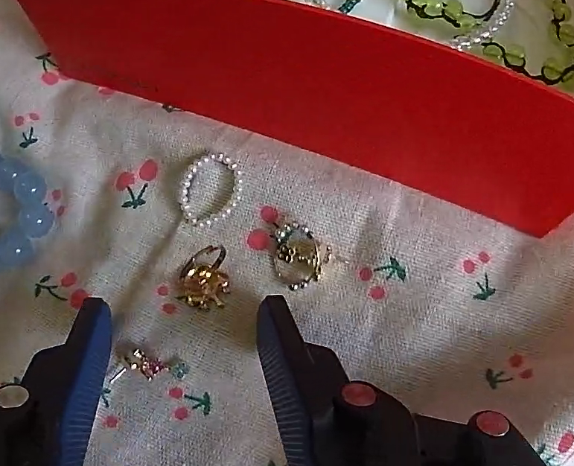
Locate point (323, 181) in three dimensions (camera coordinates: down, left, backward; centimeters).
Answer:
(-1.5, -1.1, -13.4)

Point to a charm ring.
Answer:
[298,254]

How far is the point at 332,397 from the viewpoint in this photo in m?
0.083

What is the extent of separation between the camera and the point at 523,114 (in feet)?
0.287

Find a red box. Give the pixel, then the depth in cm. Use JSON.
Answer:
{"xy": [333, 85], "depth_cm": 10.5}

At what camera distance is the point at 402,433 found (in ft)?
0.240

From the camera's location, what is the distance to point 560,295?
0.119 meters

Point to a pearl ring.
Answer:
[210, 187]

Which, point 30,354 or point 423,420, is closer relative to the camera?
point 423,420

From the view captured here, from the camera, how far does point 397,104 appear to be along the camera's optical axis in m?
0.103

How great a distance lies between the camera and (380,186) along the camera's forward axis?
13.3cm

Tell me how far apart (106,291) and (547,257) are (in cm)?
13.3

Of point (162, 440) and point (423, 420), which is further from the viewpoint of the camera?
point (162, 440)

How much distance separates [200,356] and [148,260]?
0.106 ft

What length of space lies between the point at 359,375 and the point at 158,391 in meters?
0.055

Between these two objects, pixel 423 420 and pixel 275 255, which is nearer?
pixel 423 420

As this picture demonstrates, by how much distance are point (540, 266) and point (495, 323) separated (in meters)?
0.023

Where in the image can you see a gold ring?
(205, 278)

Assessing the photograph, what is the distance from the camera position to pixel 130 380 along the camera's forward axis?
118 mm

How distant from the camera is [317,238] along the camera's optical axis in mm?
130

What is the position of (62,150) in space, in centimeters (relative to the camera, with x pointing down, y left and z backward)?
(-2.7, 7.4, -13.8)
